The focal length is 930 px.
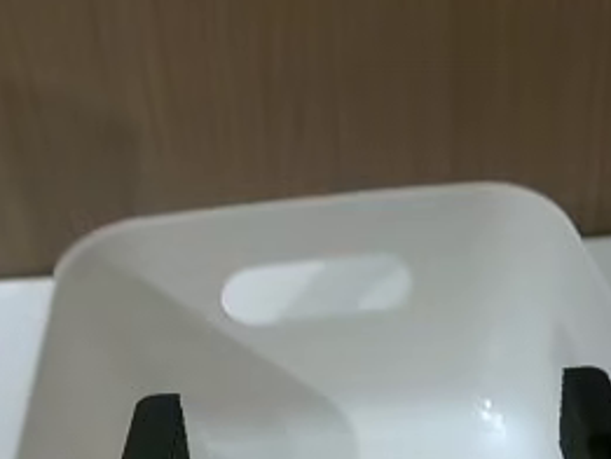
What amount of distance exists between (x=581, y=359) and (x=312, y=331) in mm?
113

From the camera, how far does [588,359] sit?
0.34m

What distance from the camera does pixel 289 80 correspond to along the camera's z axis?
45.8cm

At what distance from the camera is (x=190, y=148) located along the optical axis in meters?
0.48

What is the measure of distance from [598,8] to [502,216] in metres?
0.14

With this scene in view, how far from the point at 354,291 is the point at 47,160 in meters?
0.19

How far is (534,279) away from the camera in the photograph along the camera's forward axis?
1.229 feet

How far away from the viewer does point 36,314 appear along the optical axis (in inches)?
19.94

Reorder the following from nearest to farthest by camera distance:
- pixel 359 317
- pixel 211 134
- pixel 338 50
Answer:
1. pixel 359 317
2. pixel 338 50
3. pixel 211 134

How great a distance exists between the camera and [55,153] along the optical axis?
1.590 feet

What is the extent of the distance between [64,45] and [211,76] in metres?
0.07

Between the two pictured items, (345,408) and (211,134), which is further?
(211,134)

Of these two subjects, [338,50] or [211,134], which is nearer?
[338,50]

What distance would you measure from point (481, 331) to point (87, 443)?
16.7 cm

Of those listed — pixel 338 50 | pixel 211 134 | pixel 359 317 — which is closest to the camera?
pixel 359 317

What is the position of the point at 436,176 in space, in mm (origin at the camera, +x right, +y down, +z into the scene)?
(71, -29, 496)

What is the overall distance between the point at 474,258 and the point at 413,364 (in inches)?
2.42

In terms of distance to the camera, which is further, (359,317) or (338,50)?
(338,50)

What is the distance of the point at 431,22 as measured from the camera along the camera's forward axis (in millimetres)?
437

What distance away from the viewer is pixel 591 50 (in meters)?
0.45

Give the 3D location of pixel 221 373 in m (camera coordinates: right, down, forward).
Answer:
(-0.036, 0.061, 0.410)

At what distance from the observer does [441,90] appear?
0.46 metres

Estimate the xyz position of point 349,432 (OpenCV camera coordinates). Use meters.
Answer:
(0.020, 0.088, 0.418)
